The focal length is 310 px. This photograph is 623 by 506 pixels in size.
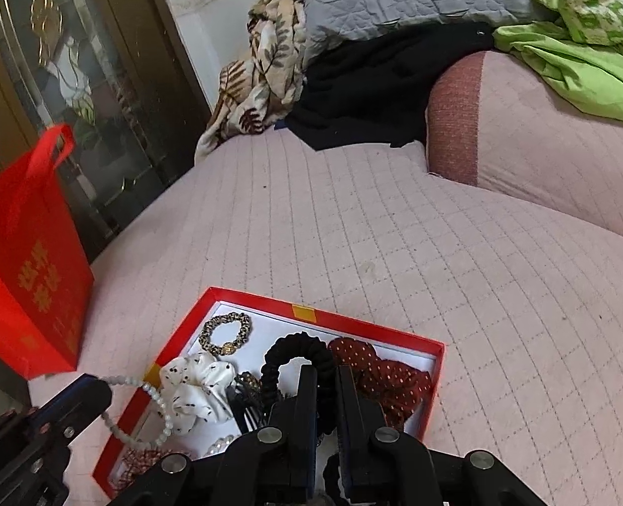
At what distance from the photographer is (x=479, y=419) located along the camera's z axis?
0.667ft

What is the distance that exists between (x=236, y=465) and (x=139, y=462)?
238 millimetres

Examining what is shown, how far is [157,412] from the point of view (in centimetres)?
26.5

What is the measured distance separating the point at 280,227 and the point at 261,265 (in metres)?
0.076

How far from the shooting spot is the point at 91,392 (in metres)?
0.122

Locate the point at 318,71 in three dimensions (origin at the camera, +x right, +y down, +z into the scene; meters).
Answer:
(0.012, -0.401, 0.595)

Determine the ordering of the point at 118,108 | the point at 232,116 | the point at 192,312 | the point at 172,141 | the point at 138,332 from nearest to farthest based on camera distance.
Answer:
the point at 192,312 < the point at 138,332 < the point at 232,116 < the point at 118,108 < the point at 172,141

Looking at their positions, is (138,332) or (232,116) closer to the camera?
(138,332)

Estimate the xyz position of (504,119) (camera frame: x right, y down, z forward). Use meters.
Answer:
(0.287, -0.216, 0.373)

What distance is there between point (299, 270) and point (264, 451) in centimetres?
31.7

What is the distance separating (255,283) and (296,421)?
12.03 inches

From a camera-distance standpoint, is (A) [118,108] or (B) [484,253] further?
(A) [118,108]

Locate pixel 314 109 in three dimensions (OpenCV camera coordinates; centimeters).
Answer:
(0.4, -31.6, 62.8)

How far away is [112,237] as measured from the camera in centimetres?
89.3

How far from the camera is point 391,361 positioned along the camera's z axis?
0.226 metres

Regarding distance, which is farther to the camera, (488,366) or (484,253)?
(484,253)

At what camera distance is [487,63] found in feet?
1.267

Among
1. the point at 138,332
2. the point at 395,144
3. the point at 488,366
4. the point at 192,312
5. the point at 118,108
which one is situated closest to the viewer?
the point at 488,366

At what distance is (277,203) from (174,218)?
0.751 ft

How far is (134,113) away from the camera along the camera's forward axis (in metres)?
0.849

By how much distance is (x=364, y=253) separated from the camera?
1.239 ft

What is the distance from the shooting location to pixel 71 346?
0.343m

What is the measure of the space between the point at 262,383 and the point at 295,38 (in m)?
0.685
